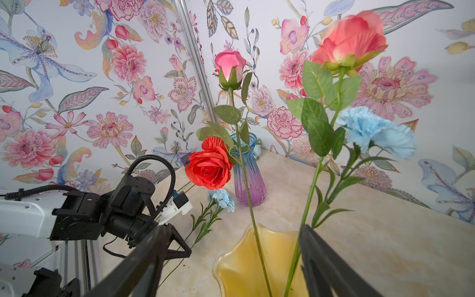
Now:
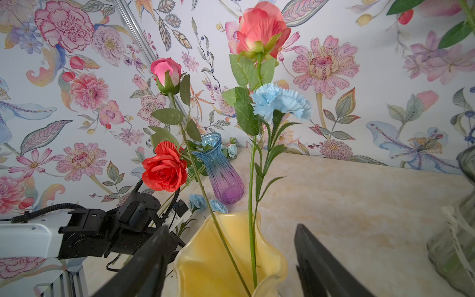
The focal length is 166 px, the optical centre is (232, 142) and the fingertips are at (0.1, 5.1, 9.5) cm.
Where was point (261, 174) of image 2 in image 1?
[323, 200]
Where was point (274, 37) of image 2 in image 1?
[370, 54]
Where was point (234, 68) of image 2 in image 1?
[305, 76]
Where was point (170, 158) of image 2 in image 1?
[219, 157]
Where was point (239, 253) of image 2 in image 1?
[273, 271]
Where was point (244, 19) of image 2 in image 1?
[335, 26]
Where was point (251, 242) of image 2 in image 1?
[292, 265]
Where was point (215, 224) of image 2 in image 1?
[255, 236]
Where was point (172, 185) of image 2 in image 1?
[214, 183]
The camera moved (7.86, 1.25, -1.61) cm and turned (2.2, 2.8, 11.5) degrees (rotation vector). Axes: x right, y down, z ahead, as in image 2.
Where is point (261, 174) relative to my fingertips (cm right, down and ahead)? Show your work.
Same point in image 1: (323, 200)
Lens distortion: small
Without the rotation = (323, 200) rotated by (-2.2, -2.8, -11.5) degrees = (324, 187)
Disparity in x = 324 - 261 = 63 px
Pixels from centre = 324 - 232 = 92 px
Depth = (focal length × move right - pixels from centre × move ahead) / disparity = (166 × 7.86 - 92 × (-1.61)) / 63 = (1304.76 - (-148.12)) / 63 = 1452.88 / 63 = 23.1 cm
Right of the camera ≈ 4.0 cm
Down from the camera ≈ 4.1 cm
From the fingertips = (right, down, depth) - fingertips = (4.0, 4.1, 23.1) - (0.1, 5.1, 9.5) = (3.9, -1.0, 13.6) cm
Between the fingers? no
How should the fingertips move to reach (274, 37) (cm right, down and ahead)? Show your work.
Same point in image 1: (370, 54)
Lens distortion: small
Without the rotation = (370, 54) rotated by (-2.2, -2.8, -11.5) degrees = (336, 42)
Disparity in x = 336 - 274 = 62 px
Pixels from centre = 336 - 232 = 104 px
Depth = (focal length × move right - pixels from centre × move ahead) / disparity = (166 × 7.86 - 104 × (-1.61)) / 62 = (1304.76 - (-167.44)) / 62 = 1472.2 / 62 = 23.7 cm
Right of the camera ≈ 6.1 cm
Down from the camera ≈ -13.9 cm
From the fingertips = (right, down, depth) - fingertips = (6.1, -13.9, 23.7) - (0.1, 5.1, 9.5) = (6.0, -19.0, 14.2) cm
Between the fingers? no
